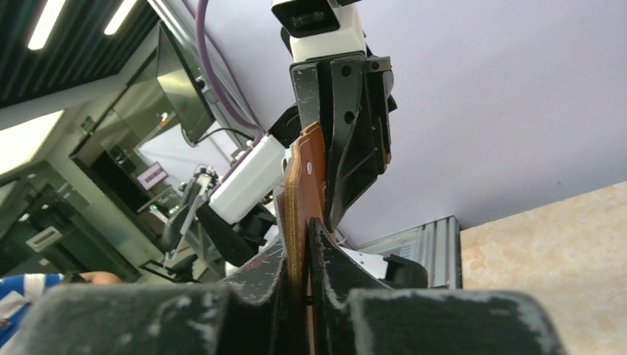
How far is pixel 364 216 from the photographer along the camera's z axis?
2.734 feet

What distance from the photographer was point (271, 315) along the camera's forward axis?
6.5 cm

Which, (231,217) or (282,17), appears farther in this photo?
(231,217)

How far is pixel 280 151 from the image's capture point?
1.294 ft

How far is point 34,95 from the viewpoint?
352.0 centimetres

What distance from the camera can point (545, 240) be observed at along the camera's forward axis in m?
0.536

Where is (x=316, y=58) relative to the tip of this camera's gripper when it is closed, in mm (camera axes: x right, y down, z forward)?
(6, -114, 98)

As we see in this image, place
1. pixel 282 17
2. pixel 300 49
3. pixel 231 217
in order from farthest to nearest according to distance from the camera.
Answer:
pixel 231 217
pixel 300 49
pixel 282 17

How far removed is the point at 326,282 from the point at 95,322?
0.055m

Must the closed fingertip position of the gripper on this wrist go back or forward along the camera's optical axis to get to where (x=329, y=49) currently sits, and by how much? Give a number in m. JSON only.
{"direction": "forward", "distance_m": 0.101}

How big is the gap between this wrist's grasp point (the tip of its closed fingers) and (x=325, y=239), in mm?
37

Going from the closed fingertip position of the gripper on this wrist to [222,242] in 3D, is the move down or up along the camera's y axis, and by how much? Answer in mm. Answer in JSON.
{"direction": "down", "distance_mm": 77}

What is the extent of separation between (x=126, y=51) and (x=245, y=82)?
4160 mm

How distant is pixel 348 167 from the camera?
238 mm

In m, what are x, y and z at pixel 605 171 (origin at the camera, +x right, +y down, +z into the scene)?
(0.538, -0.016, 0.581)

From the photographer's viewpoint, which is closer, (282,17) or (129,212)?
(282,17)

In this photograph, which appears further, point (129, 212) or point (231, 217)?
point (129, 212)

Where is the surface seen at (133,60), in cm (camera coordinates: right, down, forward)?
(-231.8, -153.5, 407.1)

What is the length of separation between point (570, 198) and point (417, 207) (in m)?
0.292

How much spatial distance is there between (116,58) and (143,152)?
1.399 meters

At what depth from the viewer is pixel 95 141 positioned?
4352 mm

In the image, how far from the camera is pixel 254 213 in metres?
0.502

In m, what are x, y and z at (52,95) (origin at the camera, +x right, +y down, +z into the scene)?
(-3.102, -0.995, 3.743)

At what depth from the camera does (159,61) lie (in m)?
0.750

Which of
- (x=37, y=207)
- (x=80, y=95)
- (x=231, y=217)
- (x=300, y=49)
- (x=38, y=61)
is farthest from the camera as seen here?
(x=37, y=207)

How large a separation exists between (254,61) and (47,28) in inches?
119.71

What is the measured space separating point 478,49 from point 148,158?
369.1 centimetres
